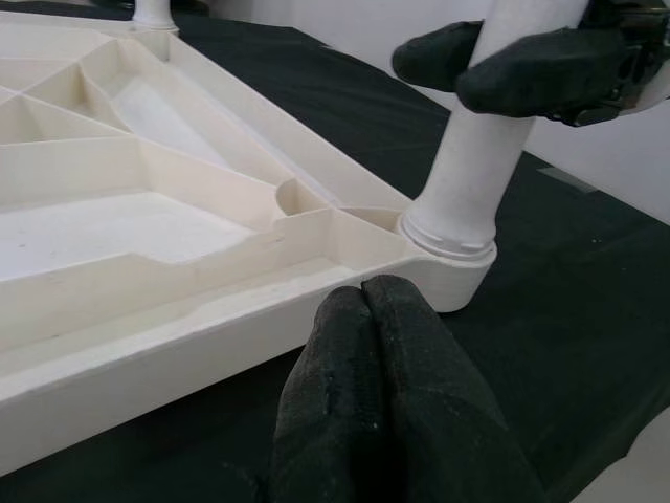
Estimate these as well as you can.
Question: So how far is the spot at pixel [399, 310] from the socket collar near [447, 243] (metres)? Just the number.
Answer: 0.15

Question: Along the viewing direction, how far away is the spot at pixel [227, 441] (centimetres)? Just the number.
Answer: 16

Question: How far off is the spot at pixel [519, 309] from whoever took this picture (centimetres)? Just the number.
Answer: 26

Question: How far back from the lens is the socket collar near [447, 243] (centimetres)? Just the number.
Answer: 22

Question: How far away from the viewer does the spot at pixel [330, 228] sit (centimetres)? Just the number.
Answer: 23

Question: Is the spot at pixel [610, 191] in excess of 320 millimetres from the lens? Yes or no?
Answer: Yes

